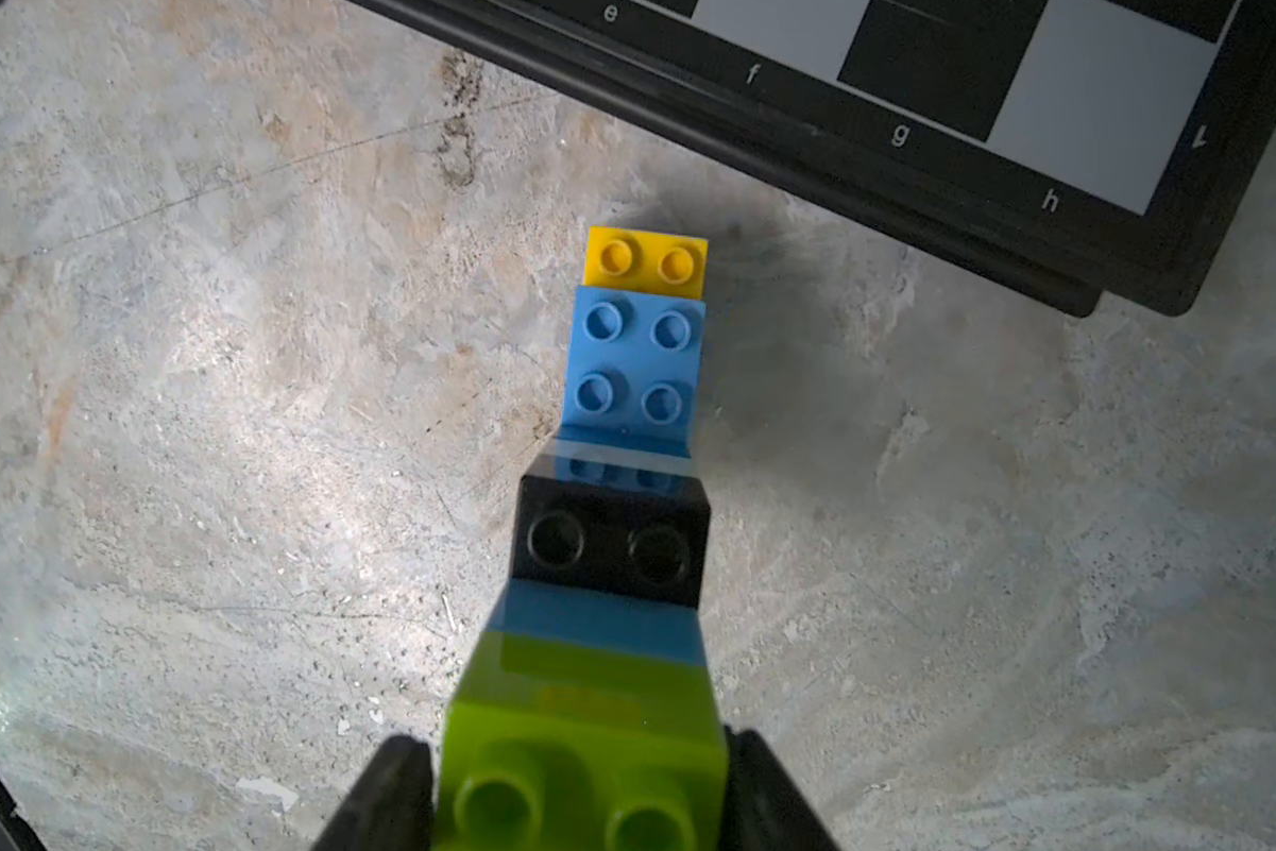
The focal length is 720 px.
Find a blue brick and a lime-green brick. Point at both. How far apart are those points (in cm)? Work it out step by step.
Blue brick: at (634, 353), depth ≈ 16.3 cm
Lime-green brick: at (584, 764), depth ≈ 8.3 cm
Offset in the image plane ≈ 4.7 cm
Depth offset = 16.3 − 8.3 = 8.0 cm
Distance = √(offset in the image plane² + depth offset²) = √(4.7² + 8.0²) = 9.3 cm
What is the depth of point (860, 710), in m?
0.234
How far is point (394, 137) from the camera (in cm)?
23.3
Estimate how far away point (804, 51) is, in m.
0.183
